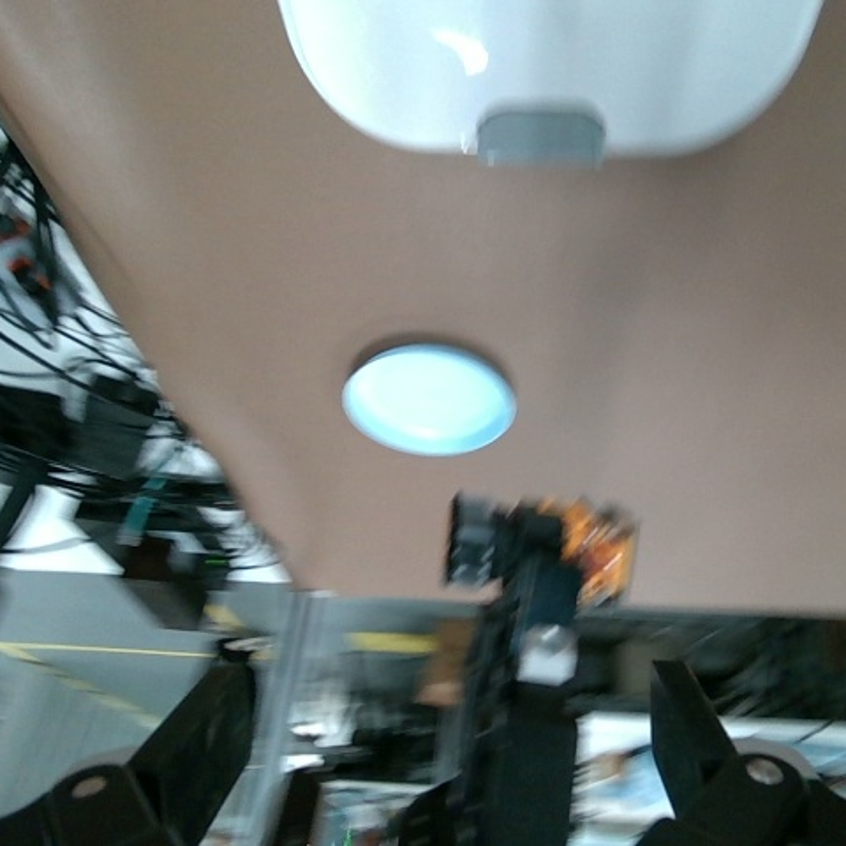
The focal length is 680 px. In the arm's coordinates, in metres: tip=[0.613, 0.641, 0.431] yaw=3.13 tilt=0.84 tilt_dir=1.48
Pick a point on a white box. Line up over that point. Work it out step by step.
White box: pixel (543, 62)
Going straight down, the gripper lands at: (517, 79)
Offset right in the picture: about 0.012 m
Offset up in the picture: about 0.008 m
Picture right, in the arm's axes = (cos(yaw), sin(yaw)) = (cos(3.13), sin(3.13)) = (-1.000, 0.012)
Picture up, in the arm's axes = (-sin(yaw), cos(yaw)) = (-0.012, -1.000)
Move = offset right * picture right + offset up * picture up = 0.012 * (-1.000, 0.012) + 0.008 * (-0.012, -1.000) = (-0.012, -0.008) m
Target = tip + move = (0.613, 0.641) + (-0.012, -0.008) = (0.601, 0.633) m
Distance to move = sqrt((-0.012)^2 + (-0.008)^2) = 0.014 m
Lined up before moving (within 0.02 m)? 0.014 < 0.02, so yes
